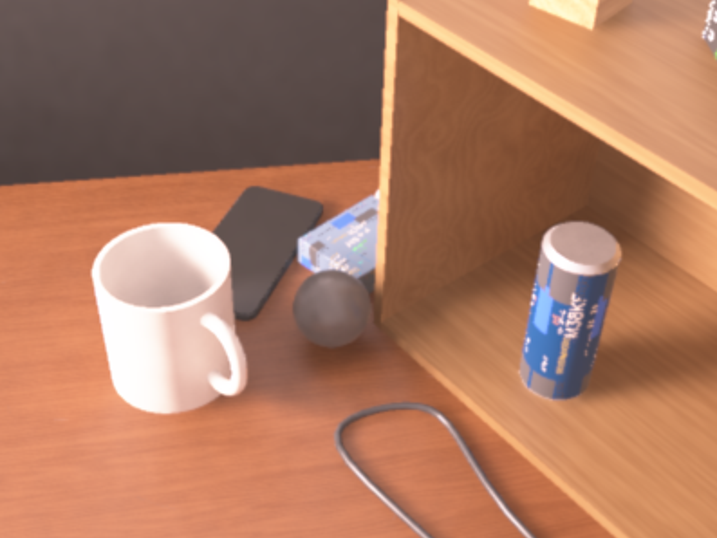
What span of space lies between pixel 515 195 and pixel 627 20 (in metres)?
0.243

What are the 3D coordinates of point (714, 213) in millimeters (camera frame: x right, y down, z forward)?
(289, -44, 800)

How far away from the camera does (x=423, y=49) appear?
0.653 meters

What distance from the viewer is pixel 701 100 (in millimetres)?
539

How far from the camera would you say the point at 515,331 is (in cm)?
79.4

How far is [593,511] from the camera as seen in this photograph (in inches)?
26.58

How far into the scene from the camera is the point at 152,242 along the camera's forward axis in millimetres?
744

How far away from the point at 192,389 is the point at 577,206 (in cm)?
38.8

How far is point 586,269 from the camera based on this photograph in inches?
25.67

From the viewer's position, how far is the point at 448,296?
822 mm

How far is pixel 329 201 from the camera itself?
3.039ft

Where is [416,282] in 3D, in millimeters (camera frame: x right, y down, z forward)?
(46, 11, 801)

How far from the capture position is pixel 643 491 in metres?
0.683

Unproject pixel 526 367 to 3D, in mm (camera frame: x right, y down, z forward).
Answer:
(123, 72, 737)

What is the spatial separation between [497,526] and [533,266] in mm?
256
